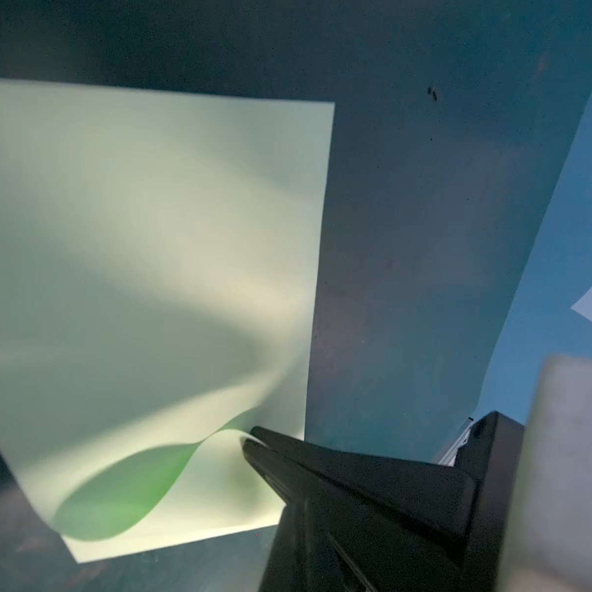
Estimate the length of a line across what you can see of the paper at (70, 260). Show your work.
True size ≈ 10.1 cm
Edges: (51, 525), (83, 86)
Size in the image = sqrt((83 - 51)^2 + (525 - 86)^2) = 440 px
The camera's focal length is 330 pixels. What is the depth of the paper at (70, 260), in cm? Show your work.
Depth = focal length * true size / size in the image = 330 * 10.1 / 440 = 7.6 cm
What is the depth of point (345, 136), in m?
0.121
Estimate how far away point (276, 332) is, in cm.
13.0
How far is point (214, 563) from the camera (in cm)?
15.4
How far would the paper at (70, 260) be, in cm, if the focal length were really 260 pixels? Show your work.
Depth = focal length * true size / size in the image = 260 * 10.1 / 440 = 6.0 cm
